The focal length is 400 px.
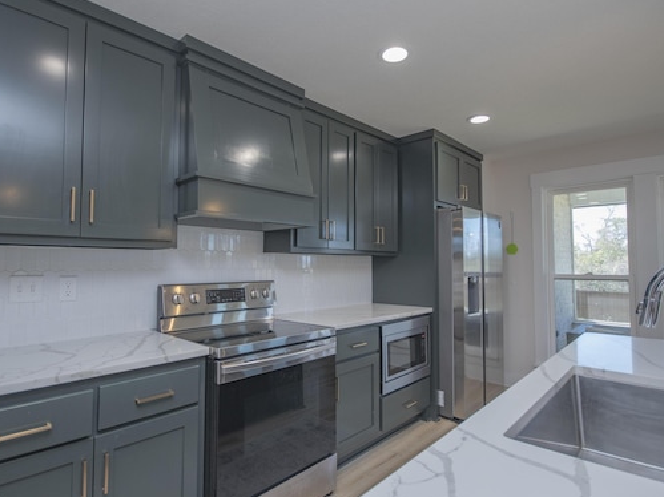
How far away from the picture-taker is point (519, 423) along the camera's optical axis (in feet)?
3.02

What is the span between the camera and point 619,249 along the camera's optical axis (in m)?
3.65

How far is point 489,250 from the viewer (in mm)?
3612

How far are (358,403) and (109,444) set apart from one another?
60.1 inches

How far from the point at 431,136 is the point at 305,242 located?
4.82ft

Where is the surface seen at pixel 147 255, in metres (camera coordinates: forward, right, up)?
(2.19, -1.01, -0.04)

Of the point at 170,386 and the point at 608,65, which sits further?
the point at 608,65

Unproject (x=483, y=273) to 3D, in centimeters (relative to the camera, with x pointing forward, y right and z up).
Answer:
(350, 131, -21)

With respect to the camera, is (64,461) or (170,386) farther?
(170,386)

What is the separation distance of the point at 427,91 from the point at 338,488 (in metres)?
2.48

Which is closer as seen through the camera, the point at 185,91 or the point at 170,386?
the point at 170,386

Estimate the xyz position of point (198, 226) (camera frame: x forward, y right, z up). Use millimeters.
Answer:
(2419, -806, 134)

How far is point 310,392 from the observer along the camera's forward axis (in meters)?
2.17

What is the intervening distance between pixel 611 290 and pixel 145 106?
399 centimetres

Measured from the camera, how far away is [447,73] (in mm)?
2359

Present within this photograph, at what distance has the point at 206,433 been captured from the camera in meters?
1.74

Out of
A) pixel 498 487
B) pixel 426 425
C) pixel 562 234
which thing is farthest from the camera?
pixel 562 234

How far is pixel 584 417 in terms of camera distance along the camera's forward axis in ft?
4.02

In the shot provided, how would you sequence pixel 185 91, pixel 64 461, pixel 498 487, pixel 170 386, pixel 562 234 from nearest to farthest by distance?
1. pixel 498 487
2. pixel 64 461
3. pixel 170 386
4. pixel 185 91
5. pixel 562 234

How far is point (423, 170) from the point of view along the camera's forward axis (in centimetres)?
336

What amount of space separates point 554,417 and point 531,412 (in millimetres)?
206

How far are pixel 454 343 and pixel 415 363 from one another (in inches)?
13.9

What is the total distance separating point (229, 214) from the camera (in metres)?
2.01
